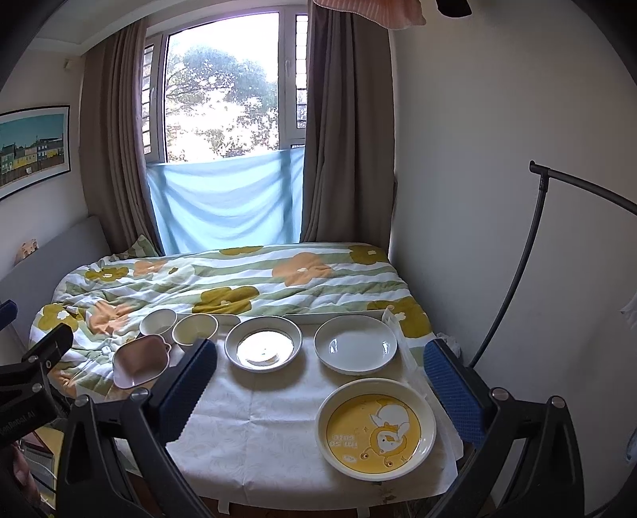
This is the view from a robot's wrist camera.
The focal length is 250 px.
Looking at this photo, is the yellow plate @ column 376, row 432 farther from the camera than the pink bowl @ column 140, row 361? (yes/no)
No.
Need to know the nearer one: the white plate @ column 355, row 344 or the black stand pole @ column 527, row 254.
The black stand pole.
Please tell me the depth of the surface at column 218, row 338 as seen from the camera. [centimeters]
Approximately 54.5 centimeters.
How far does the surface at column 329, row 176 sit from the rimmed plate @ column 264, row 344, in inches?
Approximately 44.3 inches.
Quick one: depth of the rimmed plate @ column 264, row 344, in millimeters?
Approximately 539 millimeters.
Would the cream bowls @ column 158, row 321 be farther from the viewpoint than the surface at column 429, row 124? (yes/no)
No.
